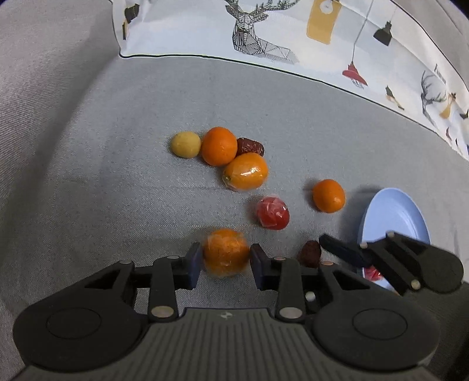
If the lone orange located at (328, 195) and the round orange located at (219, 146) swapped places, which way would the lone orange located at (328, 195) have to move across the image, right or left?
Answer:
left
If the dark red date were put where the wrapped orange fruit located at (225, 253) is and the wrapped orange fruit located at (225, 253) where the dark red date is, would the wrapped orange fruit located at (225, 253) be moving away from the camera?
Answer:
yes
If you cropped rows off the top of the photo one at a time, which of the lone orange located at (328, 195) or the wrapped orange fruit located at (225, 253) would disappear first?
Answer:
the lone orange
Using only one horizontal arrow key, which one, left or right, walks a crosshair from the lone orange located at (328, 195) onto the dark red date?
Answer:
left
